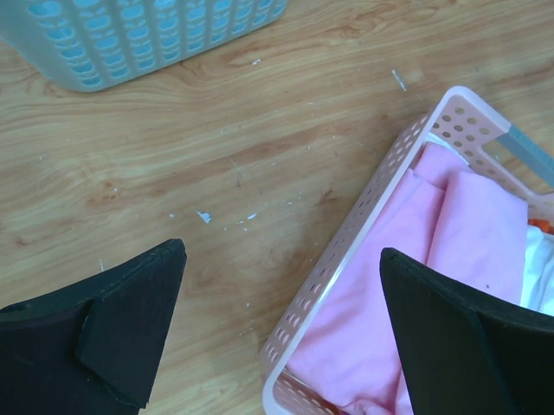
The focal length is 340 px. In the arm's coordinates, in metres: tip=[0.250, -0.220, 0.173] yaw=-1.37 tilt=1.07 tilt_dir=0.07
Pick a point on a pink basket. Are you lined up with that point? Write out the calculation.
Pink basket: pixel (462, 118)
Where the gripper would land if lowered vertically: (242, 262)
Gap right in the image ≈ 0.182 m
Gap up in the image ≈ 0.129 m
Image right, in the arm's axes = (cos(yaw), sin(yaw)) = (cos(-1.37), sin(-1.37)) = (0.199, -0.980)
Image up, in the arm's axes = (-sin(yaw), cos(yaw)) = (0.980, 0.199)
Move = gap right × image right + gap up × image up = 0.182 × (0.199, -0.980) + 0.129 × (0.980, 0.199) = (0.163, -0.153) m
New position = tip + move = (0.250, -0.220) + (0.163, -0.153) = (0.413, -0.373) m
Distance to move = √(0.163² + (-0.153)²) = 0.224 m
Lined up (within 0.02 m)? 0.224 ≥ 0.02, so no
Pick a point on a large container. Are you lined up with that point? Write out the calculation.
Large container: pixel (89, 45)
Where the gripper would land if lowered vertically: (242, 262)
Gap right in the image ≈ -0.116 m
Gap up in the image ≈ 0.135 m
Image right, in the arm's axes = (cos(yaw), sin(yaw)) = (cos(-1.37), sin(-1.37)) = (0.199, -0.980)
Image up, in the arm's axes = (-sin(yaw), cos(yaw)) = (0.980, 0.199)
Move = gap right × image right + gap up × image up = -0.116 × (0.199, -0.980) + 0.135 × (0.980, 0.199) = (0.109, 0.141) m
New position = tip + move = (0.250, -0.220) + (0.109, 0.141) = (0.359, -0.079) m
Distance to move = √(0.109² + 0.141²) = 0.178 m
Lined up (within 0.02 m)? 0.178 ≥ 0.02, so no
